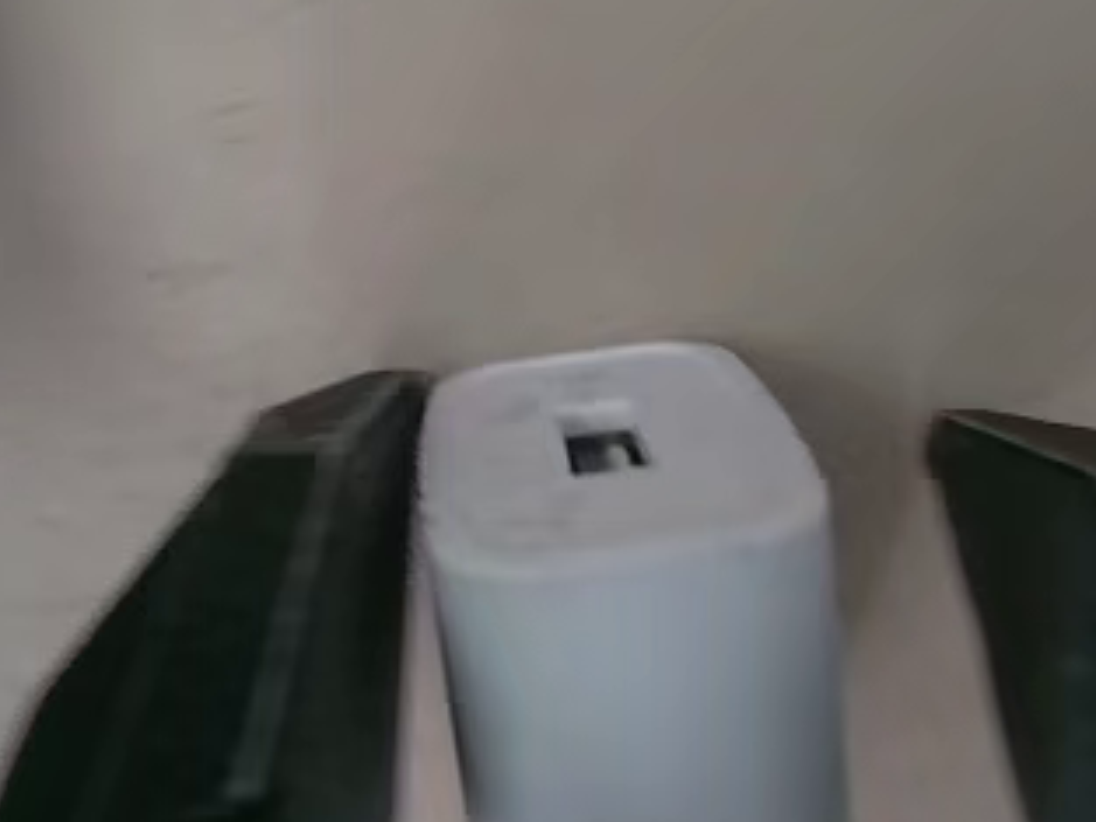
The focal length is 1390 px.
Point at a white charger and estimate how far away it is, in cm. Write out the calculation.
Location: (621, 505)
Edge pixels: (461, 747), (839, 696)
Apparent span = √((839 − 461)² + (747 − 696)²) = 381 px
Actual span ≈ 2.3 cm
Distance = focal length × actual span ÷ apparent span = 1390 × 2.3 ÷ 381 = 8.4 cm
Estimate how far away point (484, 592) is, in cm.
7.9
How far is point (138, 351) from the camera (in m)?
0.104
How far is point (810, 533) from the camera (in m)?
0.081
